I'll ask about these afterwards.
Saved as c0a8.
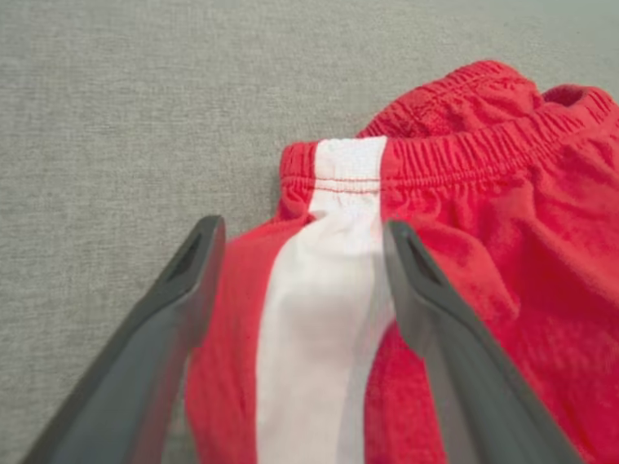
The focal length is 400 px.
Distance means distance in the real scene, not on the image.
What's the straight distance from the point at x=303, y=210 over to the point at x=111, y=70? Roughly 3.8 inches in a straight line.
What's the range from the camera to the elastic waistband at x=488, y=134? Around 5.9 inches.
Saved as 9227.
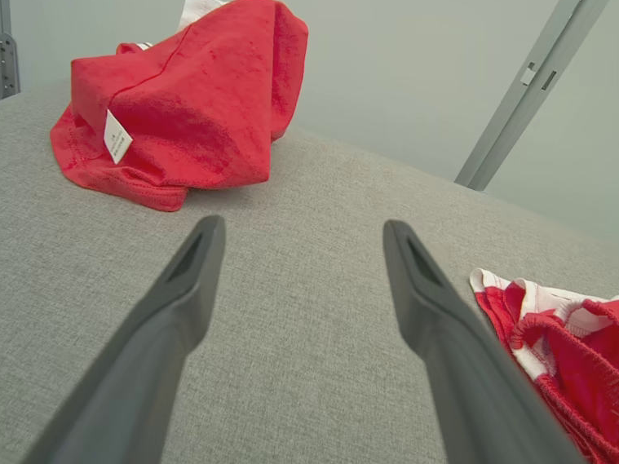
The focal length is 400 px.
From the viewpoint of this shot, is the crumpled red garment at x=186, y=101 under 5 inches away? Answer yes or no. no
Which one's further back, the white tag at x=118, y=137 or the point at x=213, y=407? The white tag at x=118, y=137, it's more distant.
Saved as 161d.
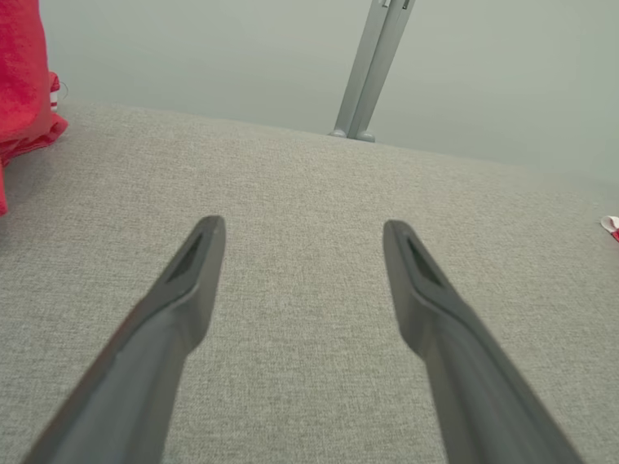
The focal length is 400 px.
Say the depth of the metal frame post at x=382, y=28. Roughly 23.6 inches from the viewpoint.
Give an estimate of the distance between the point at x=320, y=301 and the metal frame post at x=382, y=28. Around 20.8 inches.
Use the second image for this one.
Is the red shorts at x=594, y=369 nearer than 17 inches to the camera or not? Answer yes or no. yes
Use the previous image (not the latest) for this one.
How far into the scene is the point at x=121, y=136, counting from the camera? The point at x=121, y=136 sits about 10.0 inches away.
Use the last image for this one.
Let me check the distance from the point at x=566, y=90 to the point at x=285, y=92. 20.7 inches or so.
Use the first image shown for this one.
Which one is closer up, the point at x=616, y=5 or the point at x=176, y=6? The point at x=176, y=6 is in front.
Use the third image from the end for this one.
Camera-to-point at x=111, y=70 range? It's 5.9 inches away.
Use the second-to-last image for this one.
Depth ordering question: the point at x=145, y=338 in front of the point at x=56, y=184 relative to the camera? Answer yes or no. yes
